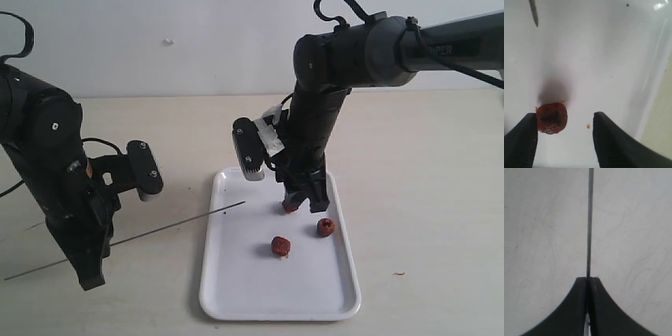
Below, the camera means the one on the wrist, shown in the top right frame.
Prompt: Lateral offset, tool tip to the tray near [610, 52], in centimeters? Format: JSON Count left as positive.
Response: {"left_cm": -3.8}

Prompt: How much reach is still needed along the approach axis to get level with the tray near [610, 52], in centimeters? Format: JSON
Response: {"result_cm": 4.3}

